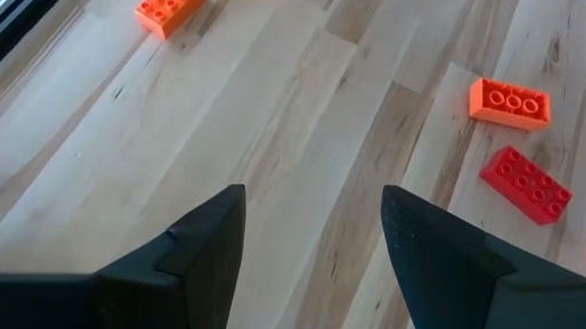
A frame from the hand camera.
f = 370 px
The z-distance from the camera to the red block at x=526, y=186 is 11.9 inches.
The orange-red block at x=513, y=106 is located 11.7 inches from the end effector's fingertips.
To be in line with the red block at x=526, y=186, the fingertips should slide 7.4 inches right.
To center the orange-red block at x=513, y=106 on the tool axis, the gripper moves 7.6 inches right and 1.1 inches down.
